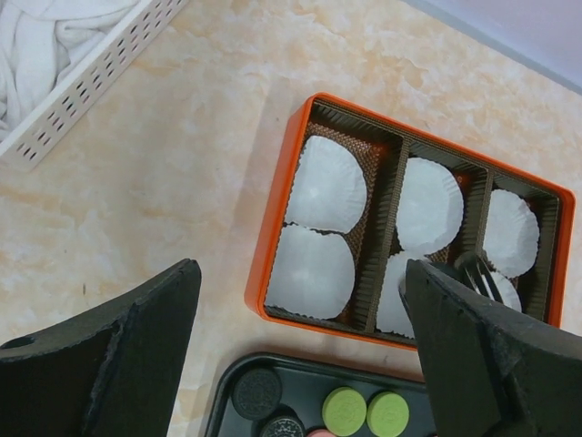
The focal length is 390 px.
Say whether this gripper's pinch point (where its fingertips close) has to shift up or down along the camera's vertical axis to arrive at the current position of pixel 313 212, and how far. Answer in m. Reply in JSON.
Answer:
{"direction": "up", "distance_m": 0.025}

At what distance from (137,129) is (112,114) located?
0.02 metres

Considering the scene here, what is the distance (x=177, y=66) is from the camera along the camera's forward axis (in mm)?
364

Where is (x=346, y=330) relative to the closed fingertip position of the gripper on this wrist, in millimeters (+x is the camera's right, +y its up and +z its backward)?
(45, -79, -193)

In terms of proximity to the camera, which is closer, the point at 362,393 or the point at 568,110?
the point at 362,393

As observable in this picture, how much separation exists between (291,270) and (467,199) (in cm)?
20.8

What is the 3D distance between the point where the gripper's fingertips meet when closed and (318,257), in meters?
0.23

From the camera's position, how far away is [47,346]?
0.07m

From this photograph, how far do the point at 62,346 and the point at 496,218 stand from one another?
18.25 inches

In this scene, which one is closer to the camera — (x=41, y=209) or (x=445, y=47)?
(x=41, y=209)

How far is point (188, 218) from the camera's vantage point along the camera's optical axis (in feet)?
1.17

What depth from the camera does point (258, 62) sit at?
0.39m

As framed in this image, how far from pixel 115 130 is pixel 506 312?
0.34m

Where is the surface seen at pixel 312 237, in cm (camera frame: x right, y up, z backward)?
(2.1, -1.8, -37.5)

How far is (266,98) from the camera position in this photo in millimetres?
387

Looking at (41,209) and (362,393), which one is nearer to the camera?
(41,209)

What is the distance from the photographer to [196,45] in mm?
371

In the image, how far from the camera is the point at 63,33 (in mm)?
271

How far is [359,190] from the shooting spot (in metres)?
0.39

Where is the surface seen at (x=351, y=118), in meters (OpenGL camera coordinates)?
(0.057, 0.093, -0.367)

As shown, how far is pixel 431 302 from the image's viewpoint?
0.390ft

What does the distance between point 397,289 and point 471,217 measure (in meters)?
0.11

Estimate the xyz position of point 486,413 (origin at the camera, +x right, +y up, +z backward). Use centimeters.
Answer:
(4.3, -4.2, -8.4)

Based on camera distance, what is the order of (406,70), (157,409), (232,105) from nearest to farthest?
(157,409), (232,105), (406,70)

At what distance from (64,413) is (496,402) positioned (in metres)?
0.08

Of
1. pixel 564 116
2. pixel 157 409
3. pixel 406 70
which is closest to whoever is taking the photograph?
pixel 157 409

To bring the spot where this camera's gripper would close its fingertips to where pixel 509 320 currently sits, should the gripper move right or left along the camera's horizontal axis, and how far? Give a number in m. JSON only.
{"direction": "right", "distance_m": 0.046}
